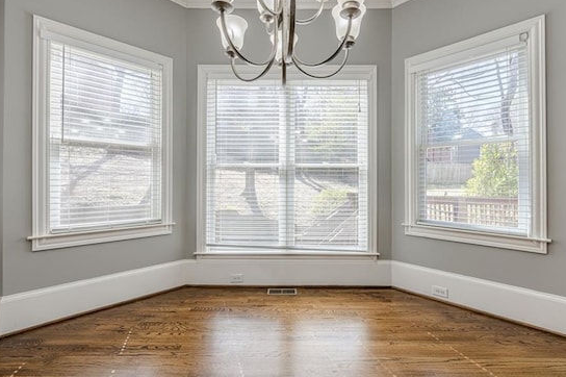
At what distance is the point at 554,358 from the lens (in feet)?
7.23

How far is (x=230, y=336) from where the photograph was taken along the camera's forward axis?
2488mm

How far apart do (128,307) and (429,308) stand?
8.32 ft

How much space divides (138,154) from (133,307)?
1327 millimetres

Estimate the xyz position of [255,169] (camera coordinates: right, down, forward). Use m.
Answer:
(-0.27, -0.19, 3.59)

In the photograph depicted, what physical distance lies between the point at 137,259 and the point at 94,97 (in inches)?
57.0

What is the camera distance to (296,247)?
3.61 meters

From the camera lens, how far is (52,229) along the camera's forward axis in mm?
2756

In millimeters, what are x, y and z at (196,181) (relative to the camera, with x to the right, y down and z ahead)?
(-860, -68, 3603)

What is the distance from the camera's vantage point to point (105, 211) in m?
3.08

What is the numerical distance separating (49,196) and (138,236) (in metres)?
0.81

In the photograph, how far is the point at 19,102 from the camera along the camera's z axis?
257 cm

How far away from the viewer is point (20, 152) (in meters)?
2.59

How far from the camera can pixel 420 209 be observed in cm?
340

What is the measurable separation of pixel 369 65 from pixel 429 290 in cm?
220

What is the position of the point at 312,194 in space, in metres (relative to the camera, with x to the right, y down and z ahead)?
(0.29, 0.06, 3.59)

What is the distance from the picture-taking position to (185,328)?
2642 mm

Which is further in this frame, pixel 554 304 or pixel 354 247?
pixel 354 247

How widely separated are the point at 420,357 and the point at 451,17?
2.75 metres

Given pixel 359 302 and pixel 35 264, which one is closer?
pixel 35 264

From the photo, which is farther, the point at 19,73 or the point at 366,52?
the point at 366,52
